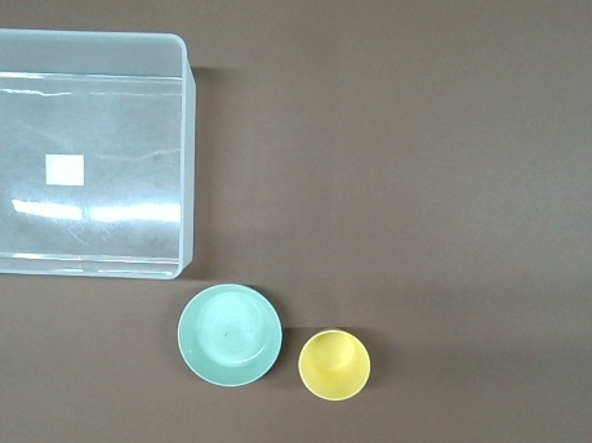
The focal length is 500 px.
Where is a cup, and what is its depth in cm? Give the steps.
Pixel: (334, 365)
Opposite edges: (298, 365), (370, 365)
Size in the image = 370 - 298 = 72 px
Real size ≈ 8.1 cm
Distance from the camera = focal length · real size / size in the image = 500 · 8.1 / 72 = 56.2 cm
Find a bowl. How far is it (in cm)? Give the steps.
Pixel: (230, 335)
Opposite edges: (178, 334), (283, 334)
Size in the image = 283 - 178 = 105 px
Real size ≈ 12.3 cm
Distance from the camera = focal length · real size / size in the image = 500 · 12.3 / 105 = 58.6 cm
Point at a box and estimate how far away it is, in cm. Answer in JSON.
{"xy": [187, 161], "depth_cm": 53.8}
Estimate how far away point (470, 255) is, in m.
0.605
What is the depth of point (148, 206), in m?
0.598
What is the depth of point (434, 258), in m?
0.606
